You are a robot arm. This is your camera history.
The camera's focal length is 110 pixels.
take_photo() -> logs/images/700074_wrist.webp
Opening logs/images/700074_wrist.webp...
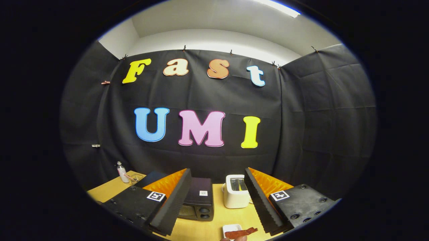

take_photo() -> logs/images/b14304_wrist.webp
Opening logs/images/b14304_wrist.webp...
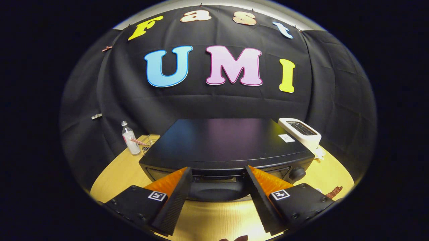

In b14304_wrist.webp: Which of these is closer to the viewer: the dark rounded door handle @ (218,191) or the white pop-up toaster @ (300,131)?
the dark rounded door handle
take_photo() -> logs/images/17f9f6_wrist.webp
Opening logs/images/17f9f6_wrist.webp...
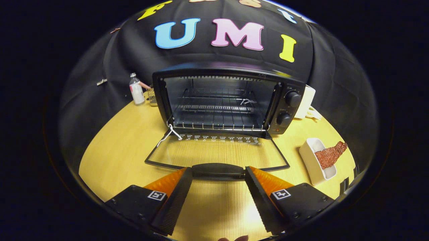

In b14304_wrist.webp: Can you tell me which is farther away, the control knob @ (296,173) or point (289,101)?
point (289,101)
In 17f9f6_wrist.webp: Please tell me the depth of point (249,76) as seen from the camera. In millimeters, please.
178 mm
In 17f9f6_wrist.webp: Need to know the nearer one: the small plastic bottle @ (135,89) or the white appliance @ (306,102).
the white appliance
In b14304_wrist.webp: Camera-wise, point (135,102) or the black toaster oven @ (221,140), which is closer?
the black toaster oven @ (221,140)
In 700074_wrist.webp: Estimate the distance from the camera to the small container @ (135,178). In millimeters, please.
594 mm
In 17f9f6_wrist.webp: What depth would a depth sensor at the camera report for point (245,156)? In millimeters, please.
242 mm
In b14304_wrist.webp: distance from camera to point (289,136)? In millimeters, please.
218 mm
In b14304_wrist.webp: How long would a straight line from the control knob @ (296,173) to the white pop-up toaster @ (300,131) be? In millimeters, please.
237 mm
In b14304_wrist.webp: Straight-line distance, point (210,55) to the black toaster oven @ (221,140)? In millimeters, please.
609 mm
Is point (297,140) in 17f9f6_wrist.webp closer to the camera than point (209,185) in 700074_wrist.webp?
yes
